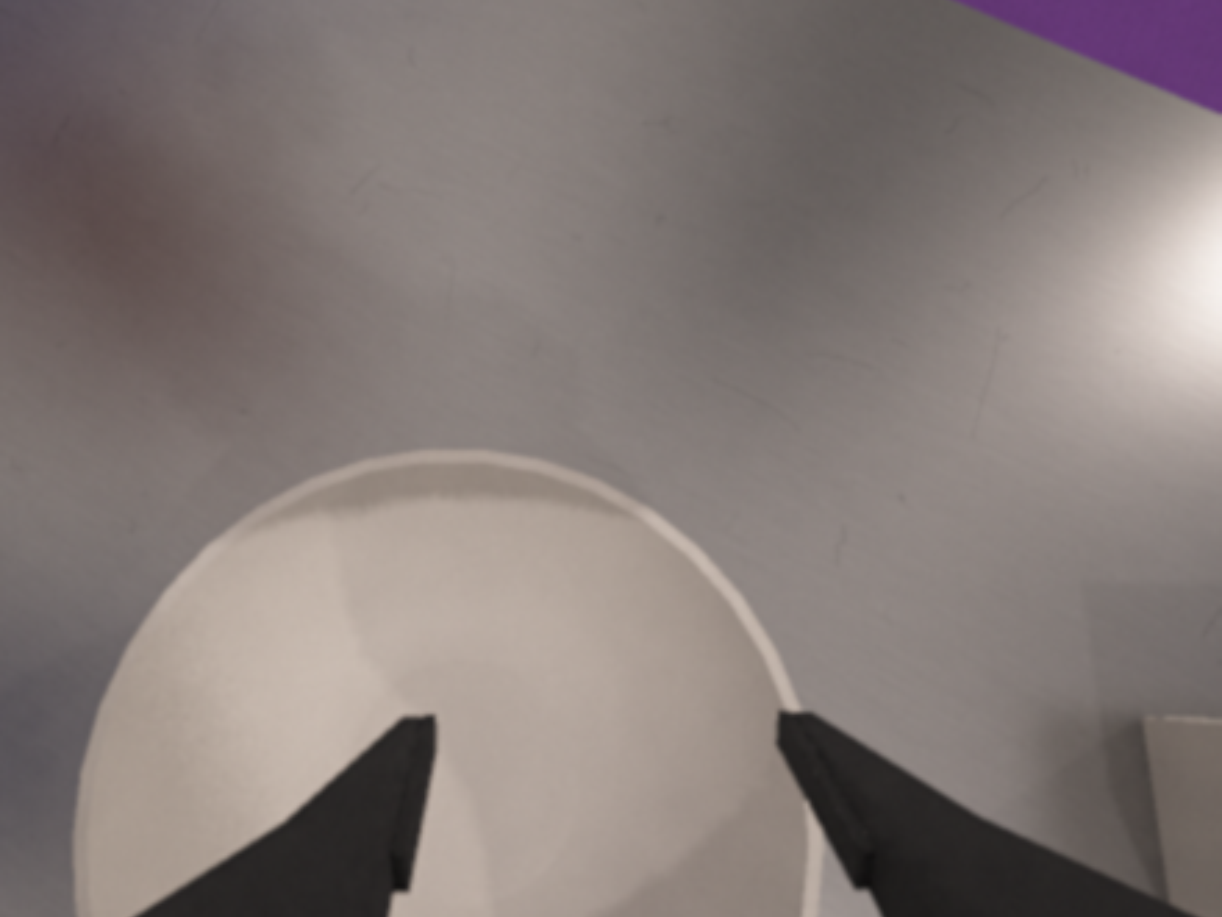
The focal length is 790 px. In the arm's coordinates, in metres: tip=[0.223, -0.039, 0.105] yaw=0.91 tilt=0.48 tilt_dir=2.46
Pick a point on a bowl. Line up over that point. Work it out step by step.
Bowl: at (554, 732)
Going straight down, the gripper lands at: (566, 699)
Gap right in the picture: about -0.003 m
Gap up in the picture: about -0.009 m
Picture right, in the arm's axes = (cos(yaw), sin(yaw)) = (cos(0.91), sin(0.91)) = (0.614, 0.790)
Picture up, in the arm's axes = (-sin(yaw), cos(yaw)) = (-0.790, 0.614)
Move = gap right * picture right + gap up * picture up = -0.003 * (0.614, 0.790) + (-0.009) * (-0.790, 0.614) = (0.005, -0.008) m
Target = tip + move = (0.223, -0.039) + (0.005, -0.008) = (0.228, -0.047) m
Distance to move = sqrt(0.005^2 + (-0.008)^2) = 0.009 m
Lined up to begin with (within 0.02 m)? 0.009 < 0.02, so yes
